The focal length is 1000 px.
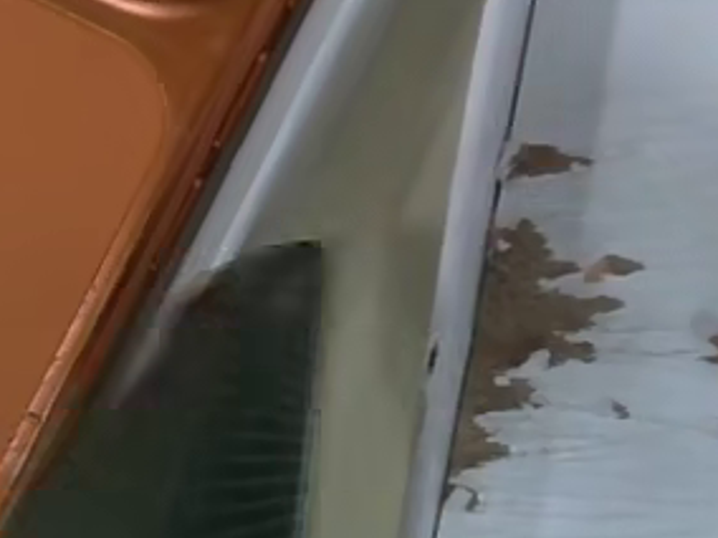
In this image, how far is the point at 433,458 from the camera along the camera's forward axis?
0.11 metres

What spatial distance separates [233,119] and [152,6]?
14 millimetres

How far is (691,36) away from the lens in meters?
0.10

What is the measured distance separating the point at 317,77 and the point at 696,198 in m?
0.04

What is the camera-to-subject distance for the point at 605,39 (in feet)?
0.34

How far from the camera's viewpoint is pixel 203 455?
0.07 metres

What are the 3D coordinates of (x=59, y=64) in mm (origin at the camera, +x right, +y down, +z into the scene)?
(-29, -20, 100)

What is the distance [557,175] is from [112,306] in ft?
0.15

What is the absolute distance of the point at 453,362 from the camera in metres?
0.11

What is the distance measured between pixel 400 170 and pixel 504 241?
0.03m

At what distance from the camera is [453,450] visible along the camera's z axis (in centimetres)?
10.8

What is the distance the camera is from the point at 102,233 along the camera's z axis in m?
0.10

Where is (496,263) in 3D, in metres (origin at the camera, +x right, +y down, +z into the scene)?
(0.015, -0.001, 0.106)

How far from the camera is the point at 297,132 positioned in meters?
0.10

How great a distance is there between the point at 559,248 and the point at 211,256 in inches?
1.43

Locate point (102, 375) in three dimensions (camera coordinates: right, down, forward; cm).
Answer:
(-2.4, 1.0, 9.8)

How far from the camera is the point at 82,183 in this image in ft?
0.32

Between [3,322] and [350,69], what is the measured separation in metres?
0.04
